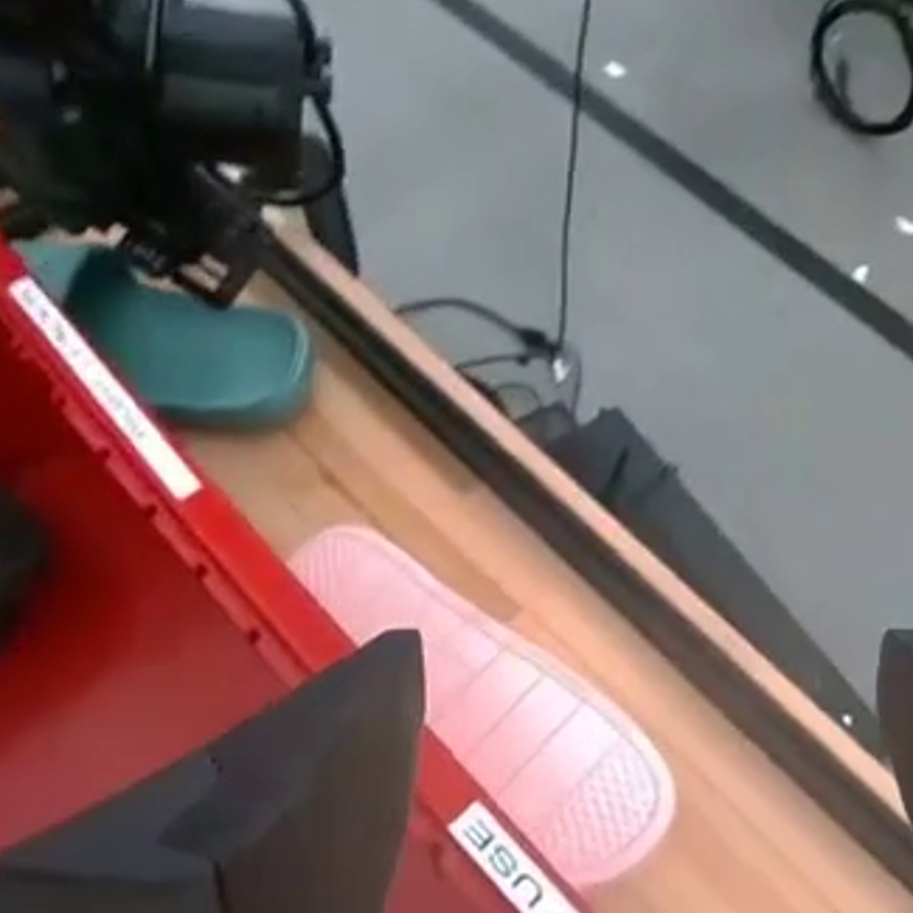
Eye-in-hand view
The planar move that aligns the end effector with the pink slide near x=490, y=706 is 2.1 inches left and 7.5 inches down.
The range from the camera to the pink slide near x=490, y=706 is 17.2 inches.
